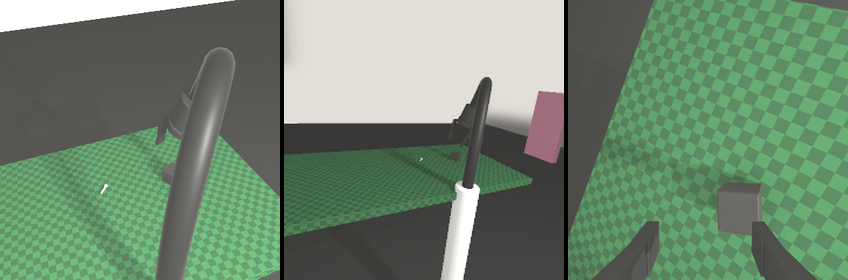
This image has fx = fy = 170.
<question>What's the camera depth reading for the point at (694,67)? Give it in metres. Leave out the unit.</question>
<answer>0.233</answer>
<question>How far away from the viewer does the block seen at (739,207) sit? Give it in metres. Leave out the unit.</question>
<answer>0.171</answer>
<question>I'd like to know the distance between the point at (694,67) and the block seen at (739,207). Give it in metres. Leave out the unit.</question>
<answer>0.180</answer>
